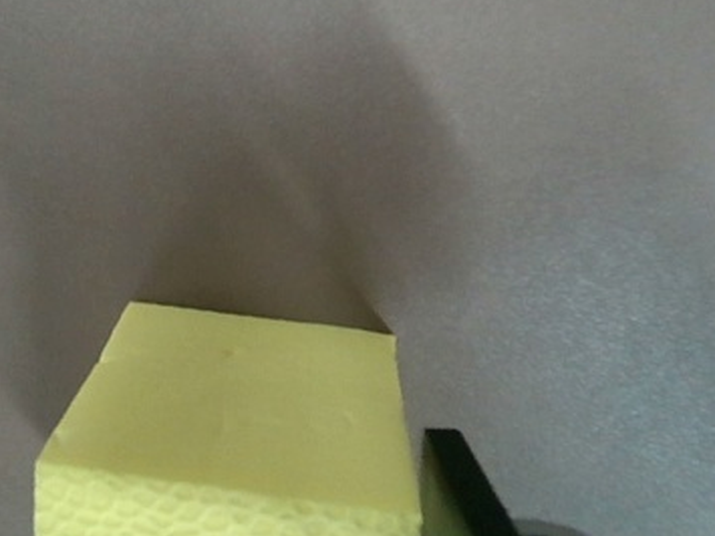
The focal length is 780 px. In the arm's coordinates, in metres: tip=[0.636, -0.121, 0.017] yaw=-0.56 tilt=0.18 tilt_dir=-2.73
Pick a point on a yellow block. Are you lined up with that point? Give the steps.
Yellow block: pixel (232, 490)
Spot straight below the gripper: (195, 473)
Gap right in the image ≈ 0.013 m
Gap up in the image ≈ 0.025 m (measured parallel to the ground, though from here the point appears below the landing spot)
Image right, in the arm's axes = (cos(yaw), sin(yaw)) = (cos(-0.56), sin(-0.56)) = (0.847, -0.531)
Image up, in the arm's axes = (-sin(yaw), cos(yaw)) = (0.531, 0.847)
Move = gap right × image right + gap up × image up = 0.013 × (0.847, -0.531) + 0.025 × (0.531, 0.847) = (0.024, 0.014) m
Goal = tip + move = (0.636, -0.121) + (0.024, 0.014) = (0.660, -0.107) m
Length of the move = √(0.024² + 0.014²) = 0.028 m
Lined up (within 0.02 m)? 0.028 ≥ 0.02, so no
